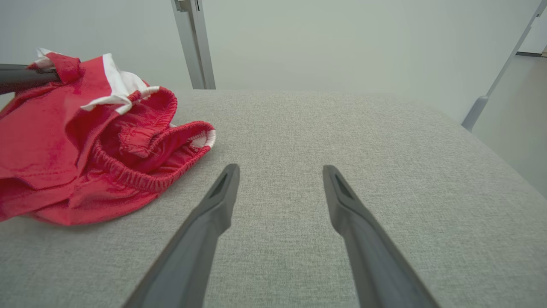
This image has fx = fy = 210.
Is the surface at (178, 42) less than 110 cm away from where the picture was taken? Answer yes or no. yes
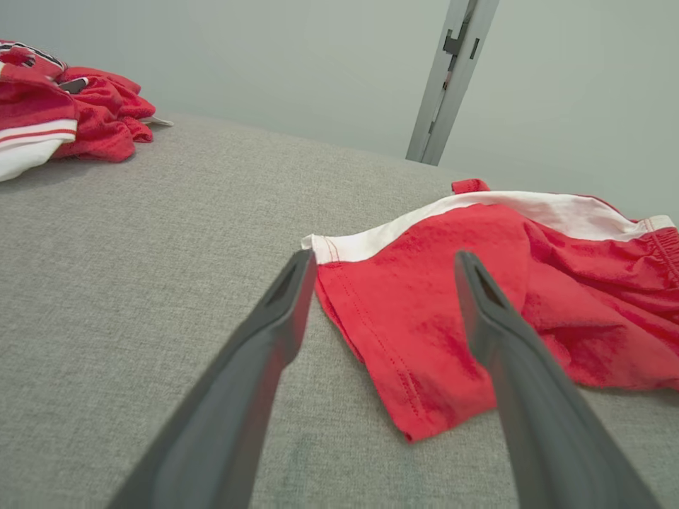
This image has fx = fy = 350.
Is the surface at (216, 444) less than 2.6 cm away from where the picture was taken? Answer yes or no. no
